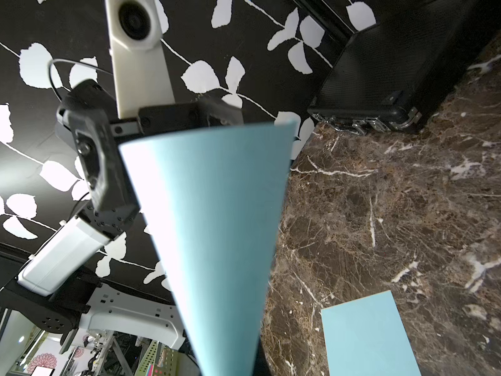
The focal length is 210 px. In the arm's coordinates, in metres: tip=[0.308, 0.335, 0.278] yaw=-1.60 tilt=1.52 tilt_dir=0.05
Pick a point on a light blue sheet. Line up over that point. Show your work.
Light blue sheet: at (367, 345)
Where the gripper would land: below the picture
Error right in the picture ≈ -0.074 m
Error up in the picture ≈ 0.084 m
Picture right, in the arm's axes = (cos(yaw), sin(yaw)) = (cos(-1.60), sin(-1.60)) = (-0.029, -1.000)
Picture up, in the arm's axes = (-sin(yaw), cos(yaw)) = (1.000, -0.029)
Move = error right · picture right + error up · picture up = -0.074 · (-0.029, -1.000) + 0.084 · (1.000, -0.029) = (0.086, 0.072) m
New position = tip + move = (0.308, 0.335) + (0.086, 0.072) = (0.394, 0.407) m
Distance to move = √(0.086² + 0.072²) = 0.112 m
Lined up before moving (within 0.02 m)? 0.112 ≥ 0.02, so no
